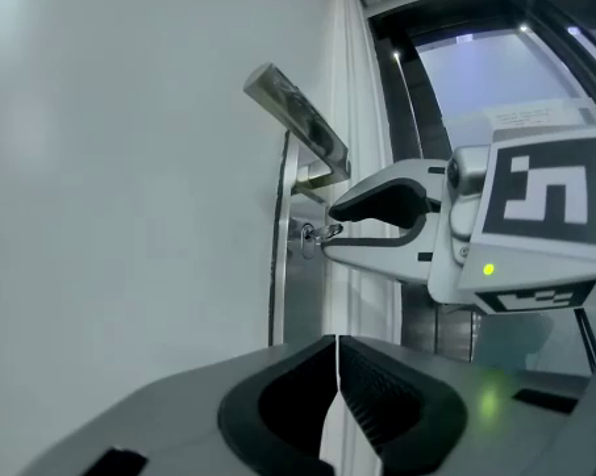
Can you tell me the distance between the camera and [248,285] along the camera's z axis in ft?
0.531

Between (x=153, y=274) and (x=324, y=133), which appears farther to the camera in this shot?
(x=324, y=133)

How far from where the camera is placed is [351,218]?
0.594 ft

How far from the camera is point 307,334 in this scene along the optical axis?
7.53 inches

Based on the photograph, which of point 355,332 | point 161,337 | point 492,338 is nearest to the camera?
point 161,337

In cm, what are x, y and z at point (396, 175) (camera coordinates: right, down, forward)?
(8.0, -5.3, 14.6)

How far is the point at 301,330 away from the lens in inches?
7.37

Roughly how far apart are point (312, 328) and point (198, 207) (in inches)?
6.14

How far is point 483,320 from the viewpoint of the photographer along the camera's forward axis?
37.6cm

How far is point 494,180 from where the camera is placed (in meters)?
0.066

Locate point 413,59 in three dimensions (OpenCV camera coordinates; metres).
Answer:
(0.518, -0.883, 0.661)

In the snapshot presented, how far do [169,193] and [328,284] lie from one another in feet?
0.580

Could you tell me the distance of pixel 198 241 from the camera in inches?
5.32

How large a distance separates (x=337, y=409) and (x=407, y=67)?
1228 mm

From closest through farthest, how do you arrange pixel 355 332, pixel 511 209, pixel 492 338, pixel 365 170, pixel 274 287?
pixel 511 209 < pixel 274 287 < pixel 355 332 < pixel 365 170 < pixel 492 338

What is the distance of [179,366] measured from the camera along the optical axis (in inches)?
4.37

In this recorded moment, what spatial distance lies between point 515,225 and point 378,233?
0.747ft

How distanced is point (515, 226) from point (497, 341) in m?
0.607

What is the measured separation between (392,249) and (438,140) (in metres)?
0.687

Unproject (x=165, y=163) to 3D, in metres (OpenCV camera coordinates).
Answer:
(-0.089, -0.048, 0.120)

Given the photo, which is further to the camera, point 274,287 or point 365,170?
point 365,170

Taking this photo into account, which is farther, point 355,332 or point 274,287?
point 355,332

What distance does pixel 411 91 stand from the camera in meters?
0.645
